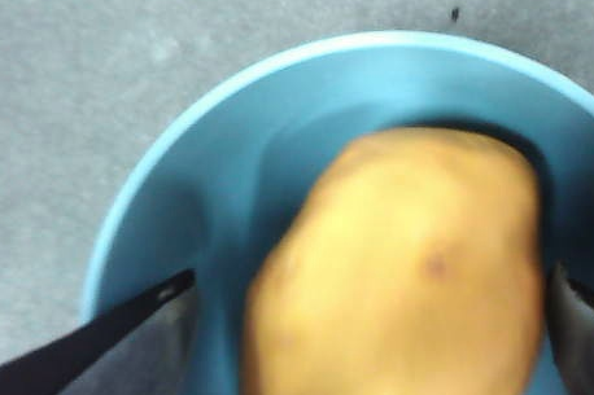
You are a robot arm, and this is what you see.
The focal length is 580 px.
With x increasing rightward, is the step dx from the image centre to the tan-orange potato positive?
Yes
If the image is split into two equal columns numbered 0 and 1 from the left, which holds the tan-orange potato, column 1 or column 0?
Column 1
